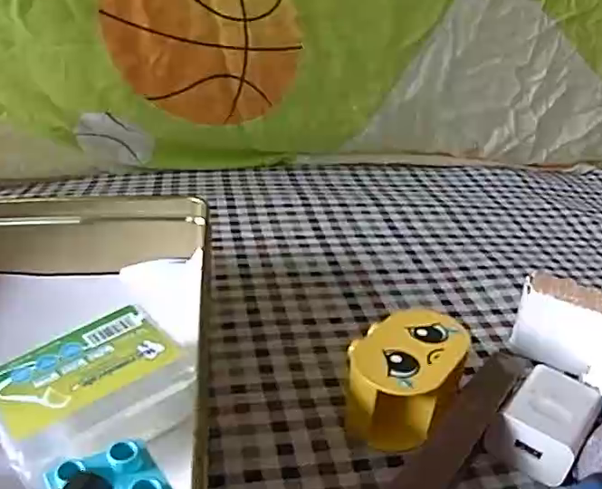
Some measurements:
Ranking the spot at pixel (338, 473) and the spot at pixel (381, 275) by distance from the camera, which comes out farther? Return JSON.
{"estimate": "spot at pixel (381, 275)"}

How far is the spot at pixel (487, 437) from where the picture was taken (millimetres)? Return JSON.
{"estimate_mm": 199}

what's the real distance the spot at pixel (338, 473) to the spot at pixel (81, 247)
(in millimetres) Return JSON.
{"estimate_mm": 183}

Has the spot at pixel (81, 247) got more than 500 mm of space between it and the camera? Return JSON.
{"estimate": false}

